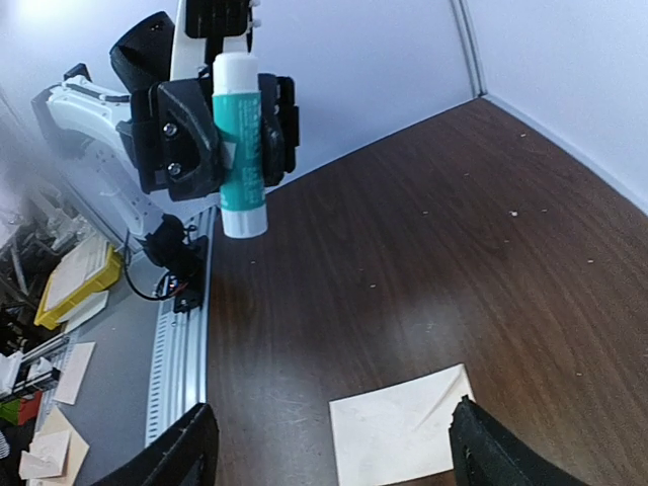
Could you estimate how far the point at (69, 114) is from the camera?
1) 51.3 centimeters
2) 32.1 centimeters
2
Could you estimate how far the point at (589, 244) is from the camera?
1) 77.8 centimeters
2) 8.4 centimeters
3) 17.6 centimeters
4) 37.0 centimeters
4
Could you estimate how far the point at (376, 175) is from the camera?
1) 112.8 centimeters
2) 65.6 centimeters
2
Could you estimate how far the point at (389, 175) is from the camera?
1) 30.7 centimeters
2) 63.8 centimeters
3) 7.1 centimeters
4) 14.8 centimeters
2
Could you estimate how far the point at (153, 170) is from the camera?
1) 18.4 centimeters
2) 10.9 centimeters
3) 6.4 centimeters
1
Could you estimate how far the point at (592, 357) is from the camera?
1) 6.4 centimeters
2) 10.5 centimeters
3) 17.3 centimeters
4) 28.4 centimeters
4
